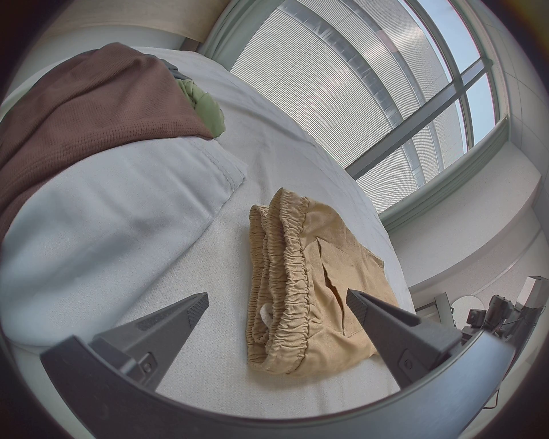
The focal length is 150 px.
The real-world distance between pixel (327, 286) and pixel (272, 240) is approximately 7.7cm.
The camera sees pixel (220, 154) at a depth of 15.3cm.
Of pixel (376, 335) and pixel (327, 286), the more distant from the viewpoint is pixel (327, 286).
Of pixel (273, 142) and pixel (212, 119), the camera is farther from pixel (273, 142).
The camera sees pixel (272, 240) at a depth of 12.4cm.
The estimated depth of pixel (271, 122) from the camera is 43.7cm.
